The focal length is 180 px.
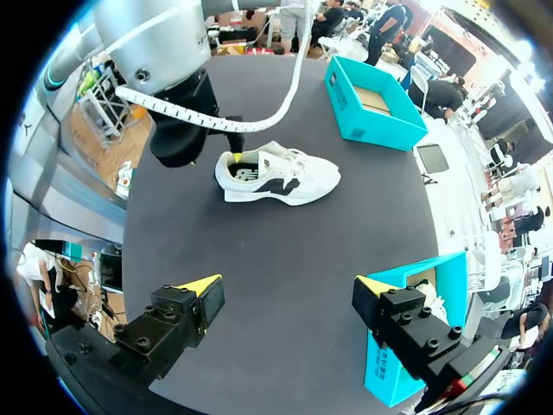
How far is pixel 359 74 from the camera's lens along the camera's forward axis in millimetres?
583

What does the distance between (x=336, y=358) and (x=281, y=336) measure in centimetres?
16.1

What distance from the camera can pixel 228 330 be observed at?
1.076 feet

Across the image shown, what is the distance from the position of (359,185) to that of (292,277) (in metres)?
0.31

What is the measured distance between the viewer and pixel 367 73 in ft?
1.87

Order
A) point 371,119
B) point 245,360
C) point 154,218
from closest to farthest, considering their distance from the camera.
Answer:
point 245,360 < point 154,218 < point 371,119

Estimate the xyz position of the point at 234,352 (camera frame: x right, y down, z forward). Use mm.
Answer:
(-125, 319, 312)

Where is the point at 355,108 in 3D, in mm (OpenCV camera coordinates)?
(187, -293, 427)

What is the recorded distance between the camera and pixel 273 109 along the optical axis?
1.729ft

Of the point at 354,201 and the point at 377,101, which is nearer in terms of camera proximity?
the point at 354,201

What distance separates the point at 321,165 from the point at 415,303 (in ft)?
1.22

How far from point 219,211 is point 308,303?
0.961ft

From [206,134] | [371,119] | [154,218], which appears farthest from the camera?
[371,119]

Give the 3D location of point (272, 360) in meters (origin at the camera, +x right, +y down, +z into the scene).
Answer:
(-0.038, 0.344, 0.318)

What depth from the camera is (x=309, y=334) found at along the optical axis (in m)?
0.35

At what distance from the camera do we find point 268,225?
41.4 centimetres

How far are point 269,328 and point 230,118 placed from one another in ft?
1.35

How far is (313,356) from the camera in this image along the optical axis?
333 mm

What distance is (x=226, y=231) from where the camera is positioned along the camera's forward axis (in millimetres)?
395

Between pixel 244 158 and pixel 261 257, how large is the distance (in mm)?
219

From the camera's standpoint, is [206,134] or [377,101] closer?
[206,134]

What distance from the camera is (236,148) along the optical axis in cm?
28.7
